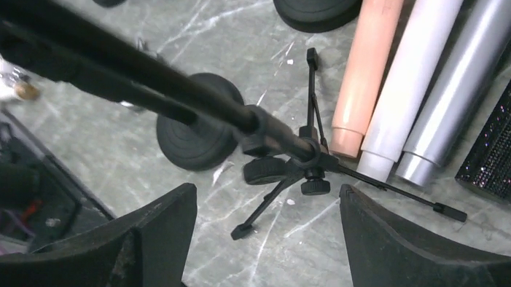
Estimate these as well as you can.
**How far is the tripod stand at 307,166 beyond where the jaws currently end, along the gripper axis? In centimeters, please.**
Around 4.1 cm

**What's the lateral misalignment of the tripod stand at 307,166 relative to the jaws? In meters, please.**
Right 0.024 m

